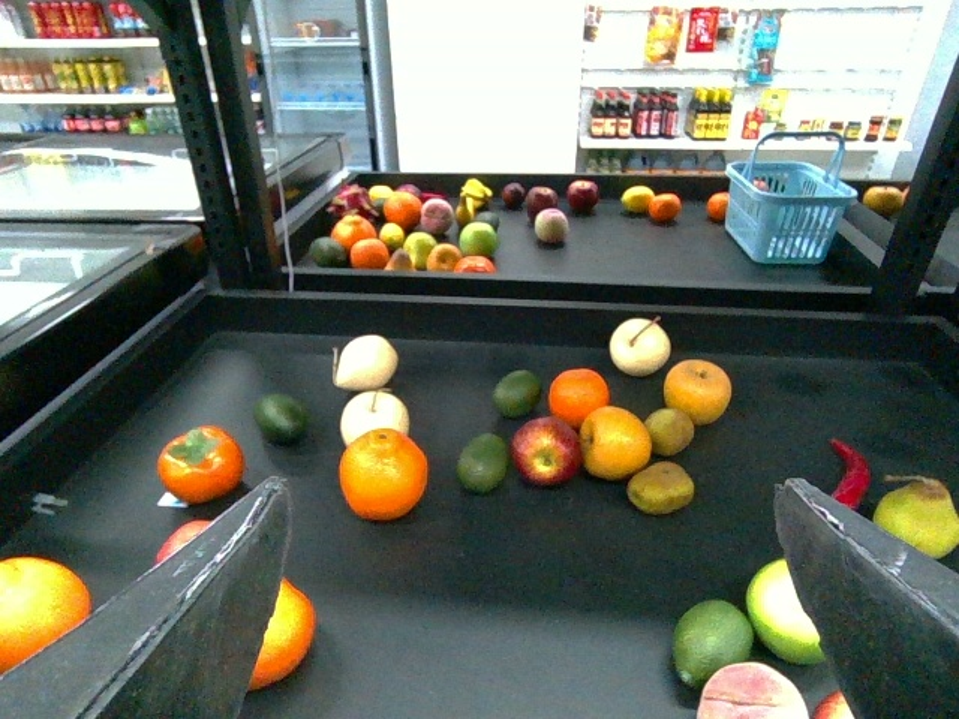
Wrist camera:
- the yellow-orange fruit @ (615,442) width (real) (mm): 83
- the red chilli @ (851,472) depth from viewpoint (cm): 71
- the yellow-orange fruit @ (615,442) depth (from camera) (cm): 70
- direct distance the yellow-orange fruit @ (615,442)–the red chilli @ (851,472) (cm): 29
